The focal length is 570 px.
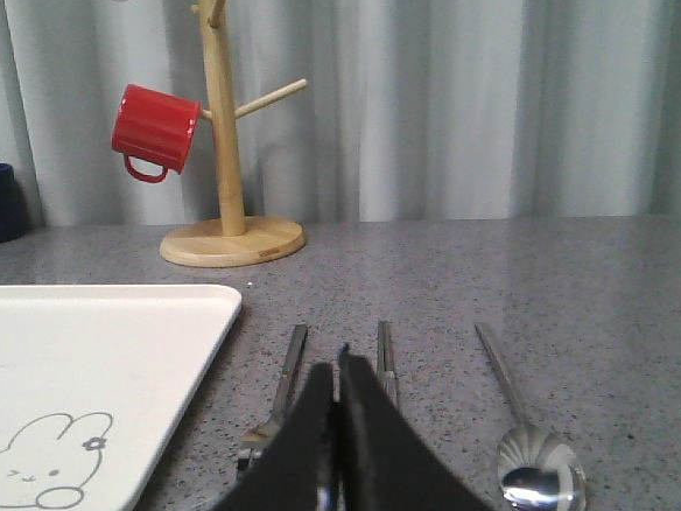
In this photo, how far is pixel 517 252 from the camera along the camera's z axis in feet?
1.83

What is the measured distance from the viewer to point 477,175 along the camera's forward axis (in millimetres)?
674

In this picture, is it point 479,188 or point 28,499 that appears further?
point 479,188

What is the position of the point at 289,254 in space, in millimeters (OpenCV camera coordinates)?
(-50, -1, 568)

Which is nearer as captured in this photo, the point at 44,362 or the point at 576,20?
the point at 44,362

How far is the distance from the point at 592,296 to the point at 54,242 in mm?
542

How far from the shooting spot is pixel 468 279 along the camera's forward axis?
49.5 cm

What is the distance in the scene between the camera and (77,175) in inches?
27.16

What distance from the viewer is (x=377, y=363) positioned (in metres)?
0.36

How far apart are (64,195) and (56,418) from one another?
44.9cm

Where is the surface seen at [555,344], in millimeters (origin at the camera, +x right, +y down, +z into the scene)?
(140, 58, 380)

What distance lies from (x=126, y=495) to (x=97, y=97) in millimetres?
549

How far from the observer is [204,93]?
2.139 ft

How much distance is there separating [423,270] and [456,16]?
0.29 meters

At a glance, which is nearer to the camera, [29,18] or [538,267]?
[538,267]

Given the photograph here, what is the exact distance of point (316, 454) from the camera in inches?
3.15

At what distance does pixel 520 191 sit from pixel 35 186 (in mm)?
578

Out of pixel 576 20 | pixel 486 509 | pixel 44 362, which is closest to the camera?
pixel 486 509

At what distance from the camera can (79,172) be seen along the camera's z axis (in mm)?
690

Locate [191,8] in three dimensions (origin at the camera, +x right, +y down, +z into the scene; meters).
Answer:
(-0.150, -0.248, 0.575)

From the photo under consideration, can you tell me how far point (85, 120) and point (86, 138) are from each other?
0.067 feet

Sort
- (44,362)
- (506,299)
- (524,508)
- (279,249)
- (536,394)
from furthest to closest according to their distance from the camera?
(279,249)
(506,299)
(44,362)
(536,394)
(524,508)

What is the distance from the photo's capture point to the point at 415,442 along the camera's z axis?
8.2 cm
